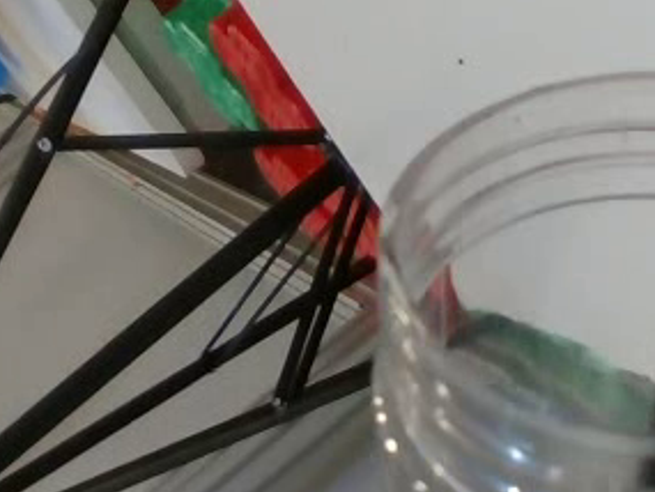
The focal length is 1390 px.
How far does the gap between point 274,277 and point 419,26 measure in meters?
0.870

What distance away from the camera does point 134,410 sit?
103.0cm

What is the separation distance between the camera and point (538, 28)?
0.490m

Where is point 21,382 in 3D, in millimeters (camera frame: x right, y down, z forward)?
(-389, 175, 1770)

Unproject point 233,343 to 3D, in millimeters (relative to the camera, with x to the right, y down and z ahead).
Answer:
(-74, 77, 1086)

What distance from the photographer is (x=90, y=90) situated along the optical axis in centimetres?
145.0

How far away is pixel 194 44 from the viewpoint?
1.195 metres

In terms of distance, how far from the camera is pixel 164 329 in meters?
0.938

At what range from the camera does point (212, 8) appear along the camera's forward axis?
117.8 centimetres

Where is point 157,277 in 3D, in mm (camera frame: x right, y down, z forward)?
(-218, 40, 1788)

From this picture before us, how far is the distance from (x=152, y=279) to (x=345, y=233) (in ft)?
2.836

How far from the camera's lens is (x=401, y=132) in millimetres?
704

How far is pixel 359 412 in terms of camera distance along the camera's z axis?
3.832ft

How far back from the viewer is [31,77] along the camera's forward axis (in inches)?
70.76
